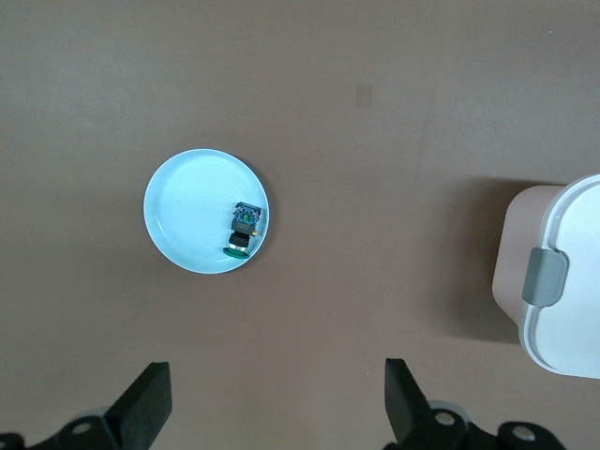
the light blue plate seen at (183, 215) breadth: 18.3cm.
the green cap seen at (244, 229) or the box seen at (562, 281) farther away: The green cap.
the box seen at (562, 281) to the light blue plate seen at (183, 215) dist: 49.1cm.
